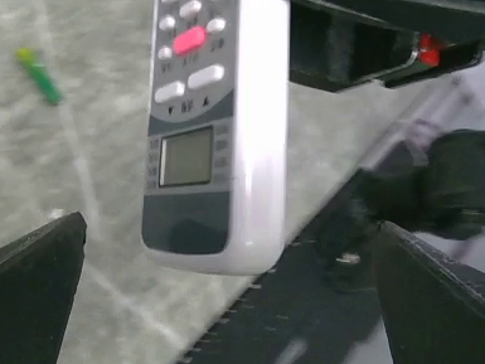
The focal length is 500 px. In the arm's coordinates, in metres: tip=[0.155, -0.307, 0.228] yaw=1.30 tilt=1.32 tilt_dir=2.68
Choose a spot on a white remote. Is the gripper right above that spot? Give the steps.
White remote: at (214, 199)
Where the gripper would land: (36, 298)
Offset right in the picture ~ -0.019 m (as if seen from straight overhead; perspective puts the point's pixel right of the landing spot)
Offset up in the picture ~ 0.000 m
Picture right, in the arm's axes = (cos(yaw), sin(yaw)) = (cos(1.30), sin(1.30)) = (0.267, 0.964)
Picture up, in the arm's axes = (-sin(yaw), cos(yaw)) = (-0.964, 0.267)
Move = offset right * picture right + offset up * picture up = -0.019 * (0.267, 0.964) + 0.000 * (-0.964, 0.267) = (-0.005, -0.018) m
Goal = tip + move = (0.155, -0.307) + (-0.005, -0.018) = (0.150, -0.325) m
Distance to move = sqrt((-0.005)**2 + (-0.018)**2) = 0.019 m
Lined up (within 0.02 m)? 0.019 < 0.02, so yes
